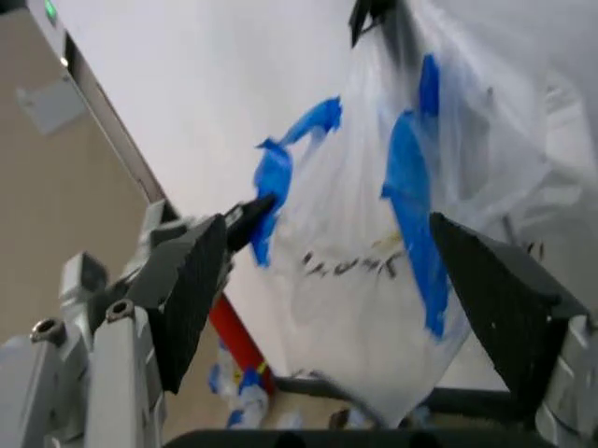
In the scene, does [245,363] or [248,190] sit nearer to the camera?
[248,190]

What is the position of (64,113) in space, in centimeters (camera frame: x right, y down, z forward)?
(-154.8, -57.0, 201.5)

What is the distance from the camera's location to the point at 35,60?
1.97 metres

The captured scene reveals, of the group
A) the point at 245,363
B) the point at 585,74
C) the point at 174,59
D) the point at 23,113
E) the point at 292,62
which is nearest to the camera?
the point at 585,74

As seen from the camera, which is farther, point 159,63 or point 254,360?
point 254,360

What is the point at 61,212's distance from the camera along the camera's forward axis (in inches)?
74.25

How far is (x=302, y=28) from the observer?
46.0 centimetres

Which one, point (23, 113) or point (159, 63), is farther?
point (23, 113)

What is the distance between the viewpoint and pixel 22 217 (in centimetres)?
176.5

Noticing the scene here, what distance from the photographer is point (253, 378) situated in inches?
40.78

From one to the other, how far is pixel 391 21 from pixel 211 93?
0.41m

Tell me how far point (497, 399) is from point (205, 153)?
716 millimetres

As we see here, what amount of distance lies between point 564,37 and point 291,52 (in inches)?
13.43

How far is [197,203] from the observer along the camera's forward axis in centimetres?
85.9

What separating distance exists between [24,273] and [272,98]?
1944 millimetres

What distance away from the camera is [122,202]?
7.022ft

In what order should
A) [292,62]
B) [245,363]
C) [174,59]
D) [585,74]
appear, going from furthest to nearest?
[245,363] > [174,59] > [292,62] > [585,74]

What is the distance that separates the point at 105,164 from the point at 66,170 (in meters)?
0.23

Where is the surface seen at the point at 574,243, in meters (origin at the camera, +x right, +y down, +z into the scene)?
(0.288, 0.013, 0.310)

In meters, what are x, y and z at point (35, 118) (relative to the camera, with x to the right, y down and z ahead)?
(-1.650, -0.515, 1.900)

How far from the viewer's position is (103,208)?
6.708 feet

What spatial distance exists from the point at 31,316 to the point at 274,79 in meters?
1.95

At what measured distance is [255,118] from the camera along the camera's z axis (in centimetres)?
59.4
